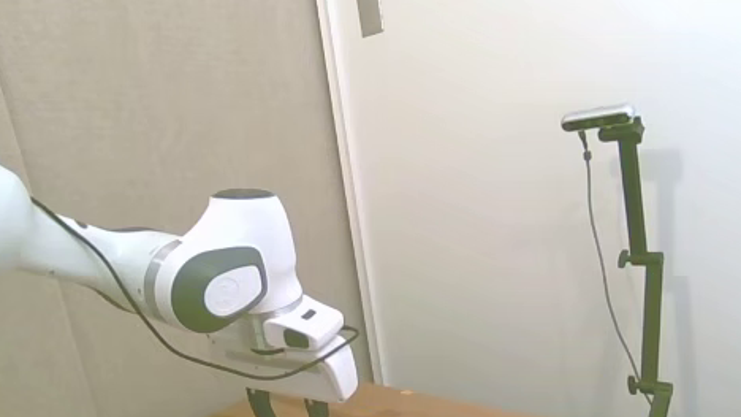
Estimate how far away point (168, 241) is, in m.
0.652
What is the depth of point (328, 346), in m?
0.721
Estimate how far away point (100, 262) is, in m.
0.651
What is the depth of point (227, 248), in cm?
63.8
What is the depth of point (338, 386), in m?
0.731
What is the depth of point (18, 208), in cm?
47.2
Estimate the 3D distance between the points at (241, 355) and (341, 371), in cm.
14.4
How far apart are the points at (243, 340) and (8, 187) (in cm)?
31.5
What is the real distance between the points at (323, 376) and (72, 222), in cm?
31.3
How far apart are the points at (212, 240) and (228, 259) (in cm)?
2.7
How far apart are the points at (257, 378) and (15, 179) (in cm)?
37.8
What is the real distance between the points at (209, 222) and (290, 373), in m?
0.212
